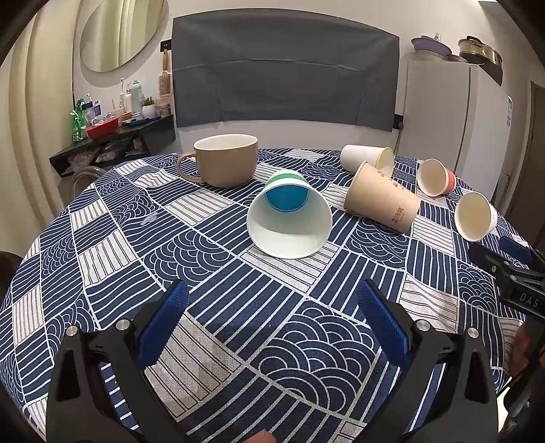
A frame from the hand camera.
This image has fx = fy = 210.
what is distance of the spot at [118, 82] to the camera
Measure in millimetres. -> 672mm.
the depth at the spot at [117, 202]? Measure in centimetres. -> 27.9cm.
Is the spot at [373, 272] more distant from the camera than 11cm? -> Yes.
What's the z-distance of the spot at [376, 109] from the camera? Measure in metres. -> 0.904m.
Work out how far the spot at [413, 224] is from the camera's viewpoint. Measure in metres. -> 0.249m.
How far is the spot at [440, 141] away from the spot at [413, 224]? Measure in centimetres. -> 82.4cm.
